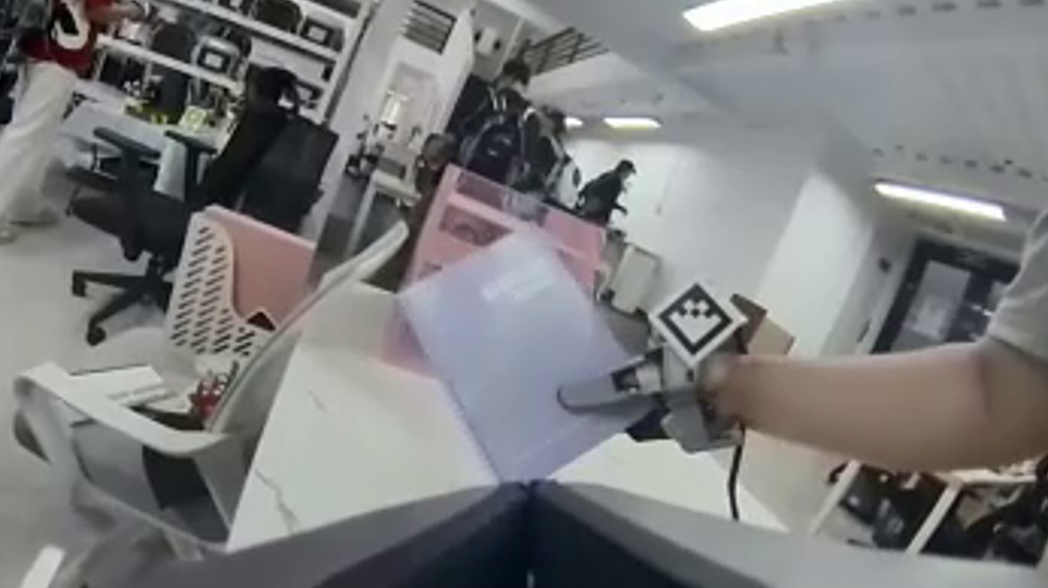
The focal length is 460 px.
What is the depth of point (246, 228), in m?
0.867
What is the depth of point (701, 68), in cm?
352.4
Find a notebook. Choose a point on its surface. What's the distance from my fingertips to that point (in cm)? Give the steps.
Where the fingertips would meet: pixel (547, 473), depth ≈ 11.0 cm
Notebook: pixel (507, 325), depth ≈ 49.8 cm
Ahead = object depth − fingertip depth = 49.8 − 11.0 = 38.8 cm
Right of the fingertips ≈ -1.8 cm
Down from the fingertips ≈ 1.5 cm
Straight-line distance = √(ahead² + right² + down²) = √(38.8² + (-1.8)² + 1.5²) = 38.9 cm
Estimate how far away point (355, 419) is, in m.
0.467
